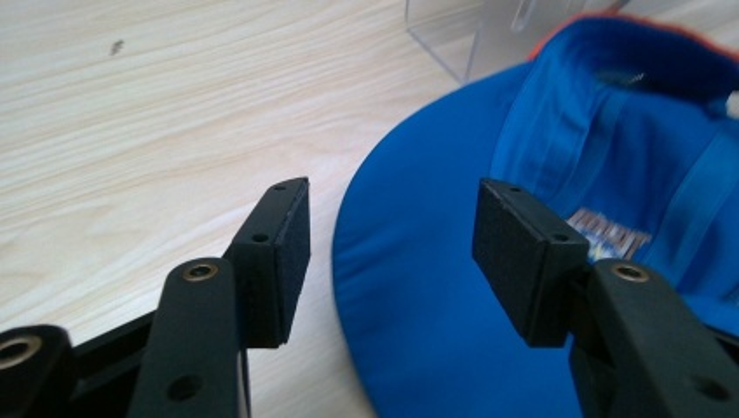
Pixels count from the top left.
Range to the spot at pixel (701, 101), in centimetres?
The camera is 17.5 centimetres from the spot at pixel (701, 101).

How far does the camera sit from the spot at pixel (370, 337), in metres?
Looks like 0.130 metres.

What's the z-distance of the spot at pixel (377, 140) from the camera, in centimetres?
The camera is 19.6 centimetres from the spot at pixel (377, 140).

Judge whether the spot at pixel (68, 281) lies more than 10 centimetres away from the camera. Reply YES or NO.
YES

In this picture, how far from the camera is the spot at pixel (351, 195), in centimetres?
It's roughly 12.7 centimetres from the lens.

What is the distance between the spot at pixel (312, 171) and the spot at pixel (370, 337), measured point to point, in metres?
About 0.087 metres.

